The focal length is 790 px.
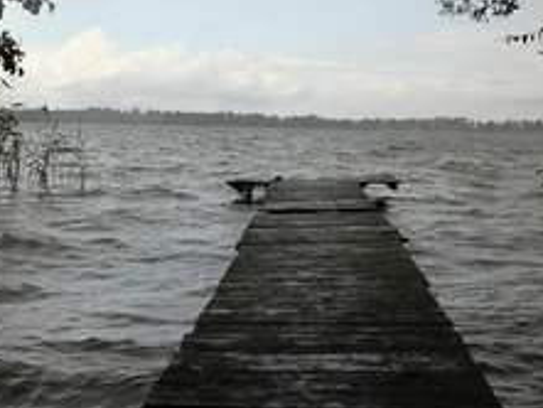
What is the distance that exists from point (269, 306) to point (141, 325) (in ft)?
9.05

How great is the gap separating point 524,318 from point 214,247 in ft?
22.9

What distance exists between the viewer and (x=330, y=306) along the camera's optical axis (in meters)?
7.20

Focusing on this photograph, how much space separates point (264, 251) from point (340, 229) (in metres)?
2.24

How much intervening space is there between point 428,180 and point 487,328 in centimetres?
2460

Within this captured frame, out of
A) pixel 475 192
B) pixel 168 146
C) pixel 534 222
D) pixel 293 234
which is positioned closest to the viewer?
pixel 293 234

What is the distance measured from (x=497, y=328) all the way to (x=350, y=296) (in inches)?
101

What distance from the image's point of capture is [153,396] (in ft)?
15.6

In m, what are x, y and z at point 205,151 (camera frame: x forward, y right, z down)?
(61.80, -5.04, -4.17)

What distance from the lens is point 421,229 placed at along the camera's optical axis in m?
17.6

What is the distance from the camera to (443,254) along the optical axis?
47.2 ft

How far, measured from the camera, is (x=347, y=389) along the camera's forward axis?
4.97 m

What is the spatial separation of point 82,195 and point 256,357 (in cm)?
1809

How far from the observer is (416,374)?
5216 mm

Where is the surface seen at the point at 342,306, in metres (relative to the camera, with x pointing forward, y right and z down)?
(7.19, 0.65, 0.90)

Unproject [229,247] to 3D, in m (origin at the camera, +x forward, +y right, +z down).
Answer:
(15.36, -0.77, 0.79)

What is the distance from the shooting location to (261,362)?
5557 mm

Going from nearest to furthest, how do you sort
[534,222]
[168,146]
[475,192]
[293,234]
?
1. [293,234]
2. [534,222]
3. [475,192]
4. [168,146]

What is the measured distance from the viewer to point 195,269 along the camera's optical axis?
43.0 ft

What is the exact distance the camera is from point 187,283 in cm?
1197

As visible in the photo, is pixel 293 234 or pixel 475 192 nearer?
pixel 293 234
